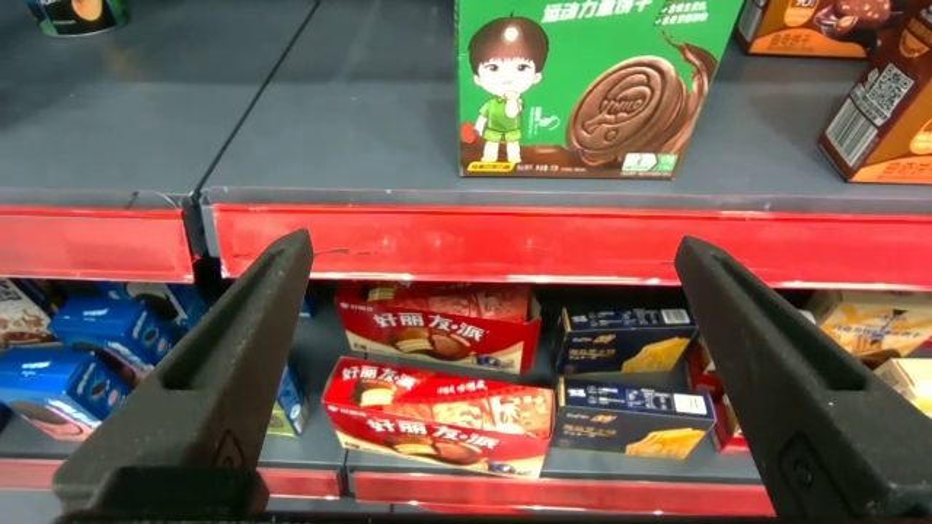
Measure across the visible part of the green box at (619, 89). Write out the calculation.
Real size ~ 11.0 cm
Edges: (457, 89), (708, 89)
Apparent size = 708 - 457 = 251 px
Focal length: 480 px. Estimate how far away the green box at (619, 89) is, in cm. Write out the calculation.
Depth = focal length * real size / apparent size = 480 * 11.0 / 251 = 21.0 cm
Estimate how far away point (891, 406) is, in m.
0.072
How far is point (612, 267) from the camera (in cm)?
25.8
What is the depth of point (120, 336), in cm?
52.6
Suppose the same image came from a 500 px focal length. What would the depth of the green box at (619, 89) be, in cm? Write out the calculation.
Depth = focal length * real size / apparent size = 500 * 11.0 / 251 = 21.9 cm
